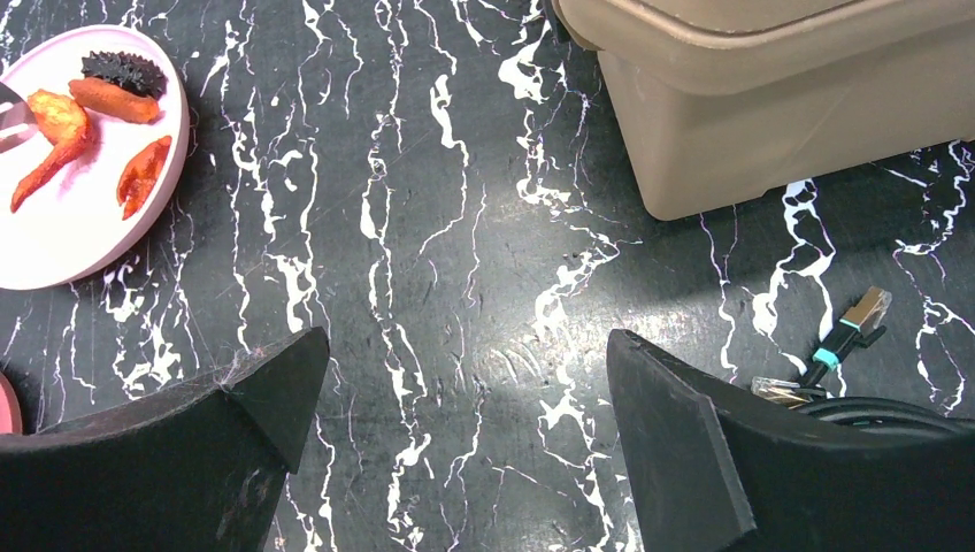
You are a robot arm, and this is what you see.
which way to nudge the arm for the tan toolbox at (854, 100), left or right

right

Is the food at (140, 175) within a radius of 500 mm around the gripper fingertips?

yes

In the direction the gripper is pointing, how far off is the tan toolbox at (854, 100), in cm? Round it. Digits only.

7

